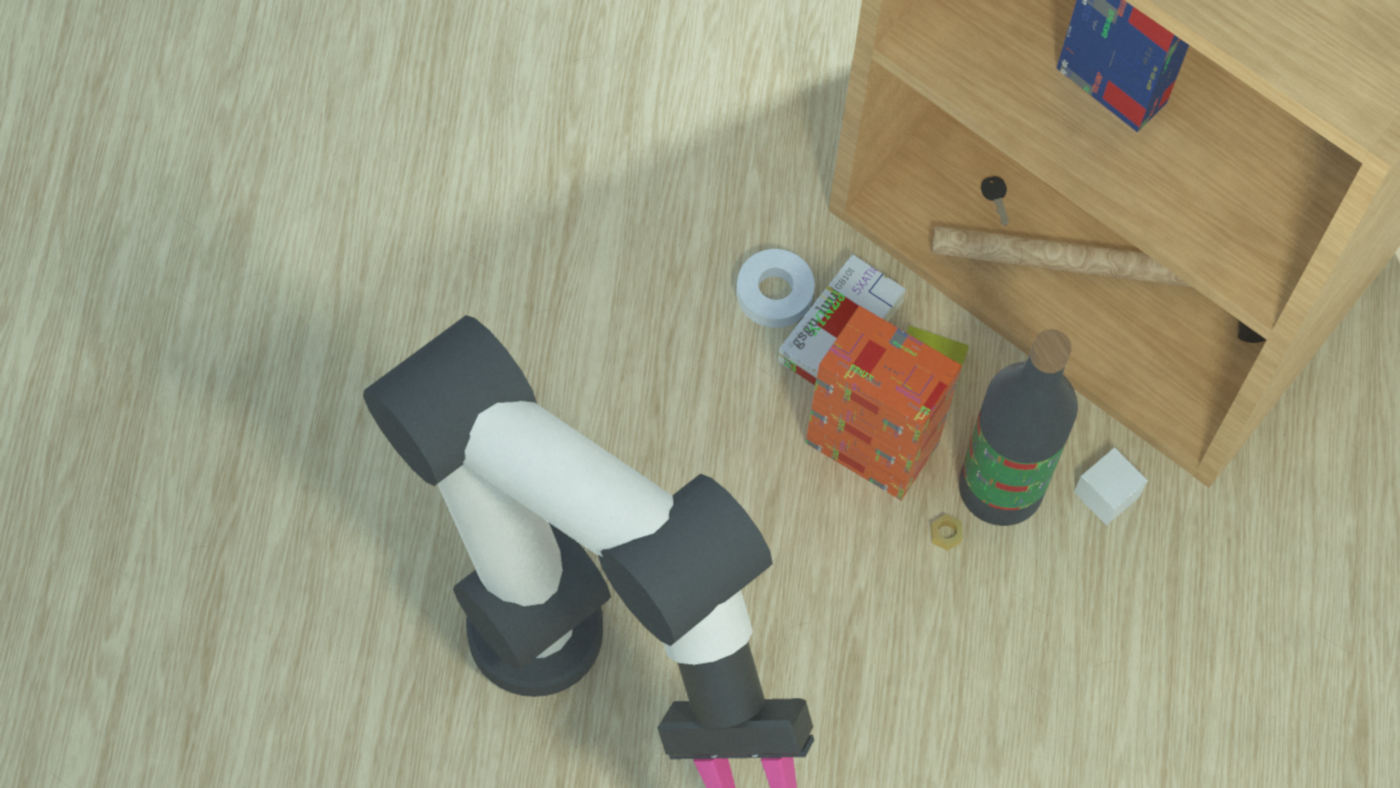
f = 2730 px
Distance (the cube at (1110, 486), the bottle at (1020, 434)): 0.19 metres
point-to-point distance the spot at pixel (506, 689)–the box at (881, 402): 0.40 metres
measured depth of the cube at (1110, 486): 2.35 metres
the box at (881, 402) depth: 2.23 metres
the bottle at (1020, 434) observed depth: 2.20 metres
